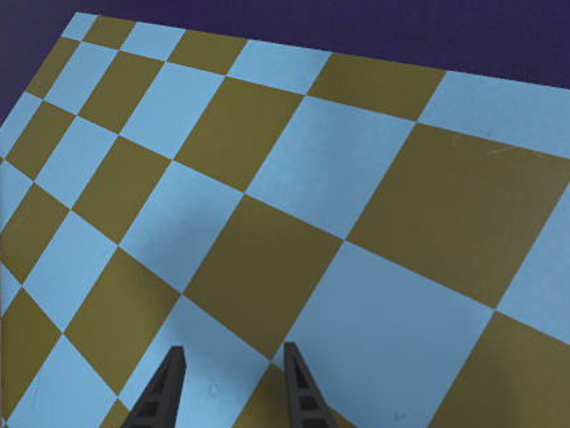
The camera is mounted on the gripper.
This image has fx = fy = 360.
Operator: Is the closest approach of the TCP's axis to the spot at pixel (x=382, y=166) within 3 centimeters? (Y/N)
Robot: N
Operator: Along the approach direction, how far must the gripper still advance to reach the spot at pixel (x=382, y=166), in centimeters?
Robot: 4 centimeters
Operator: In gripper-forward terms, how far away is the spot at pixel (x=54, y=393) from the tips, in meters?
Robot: 0.03 meters
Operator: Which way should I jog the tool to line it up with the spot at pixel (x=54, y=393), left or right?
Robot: left
